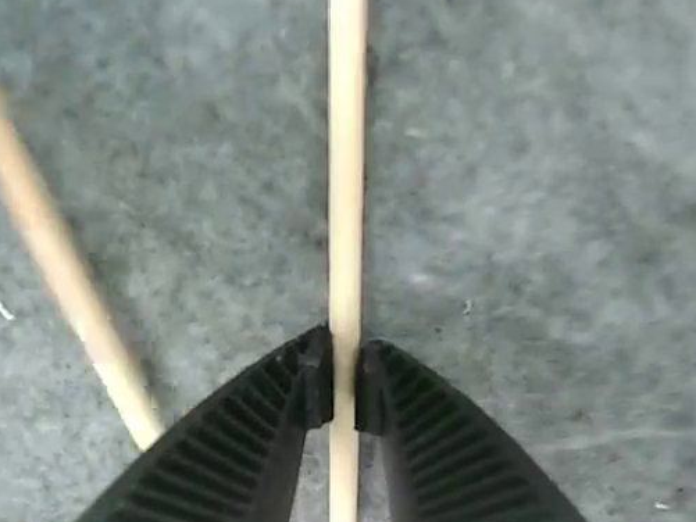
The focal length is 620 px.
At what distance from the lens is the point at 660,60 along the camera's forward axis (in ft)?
0.331

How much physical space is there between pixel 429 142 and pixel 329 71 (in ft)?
0.068

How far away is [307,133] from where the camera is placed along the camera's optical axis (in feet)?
0.360

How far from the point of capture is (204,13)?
4.13 inches

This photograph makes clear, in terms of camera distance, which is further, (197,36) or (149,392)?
(149,392)

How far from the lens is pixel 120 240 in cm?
11.9

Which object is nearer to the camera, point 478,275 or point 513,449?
point 513,449

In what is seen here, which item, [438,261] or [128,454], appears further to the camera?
[128,454]

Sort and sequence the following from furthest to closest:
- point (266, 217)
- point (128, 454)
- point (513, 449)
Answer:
point (128, 454), point (266, 217), point (513, 449)

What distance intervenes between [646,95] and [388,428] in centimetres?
7.1

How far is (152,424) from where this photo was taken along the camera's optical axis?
0.431 ft

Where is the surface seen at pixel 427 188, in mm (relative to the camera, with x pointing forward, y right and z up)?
(111, 14, 13)

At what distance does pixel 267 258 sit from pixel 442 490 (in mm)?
52

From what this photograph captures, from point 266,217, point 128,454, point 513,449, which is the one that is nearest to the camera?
point 513,449

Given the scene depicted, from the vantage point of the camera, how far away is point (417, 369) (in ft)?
0.368

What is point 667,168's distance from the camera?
0.349 feet

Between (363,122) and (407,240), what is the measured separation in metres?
0.023

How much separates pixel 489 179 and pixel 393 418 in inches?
1.76

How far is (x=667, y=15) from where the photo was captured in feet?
0.324

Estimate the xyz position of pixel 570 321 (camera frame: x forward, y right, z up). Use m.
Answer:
(0.117, 0.042, -0.012)

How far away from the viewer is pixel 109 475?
13.8 cm

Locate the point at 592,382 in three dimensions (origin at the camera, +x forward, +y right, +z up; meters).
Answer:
(0.121, 0.048, -0.024)

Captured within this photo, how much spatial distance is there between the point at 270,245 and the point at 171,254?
19mm
